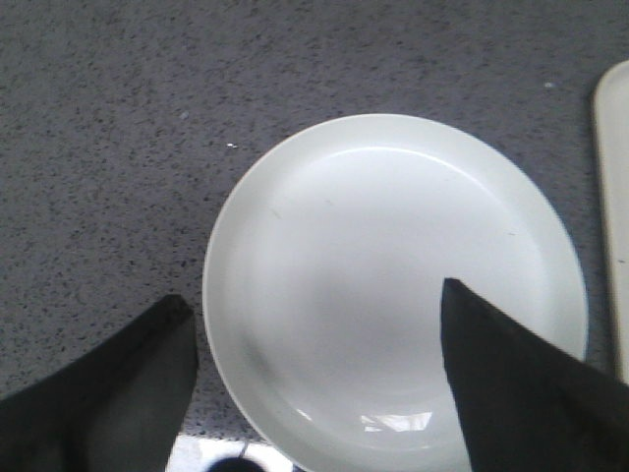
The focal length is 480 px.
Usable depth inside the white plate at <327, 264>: 1.7 cm
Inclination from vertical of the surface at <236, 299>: 56°
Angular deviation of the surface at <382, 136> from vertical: 45°
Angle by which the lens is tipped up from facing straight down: 15°
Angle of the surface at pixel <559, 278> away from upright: 38°
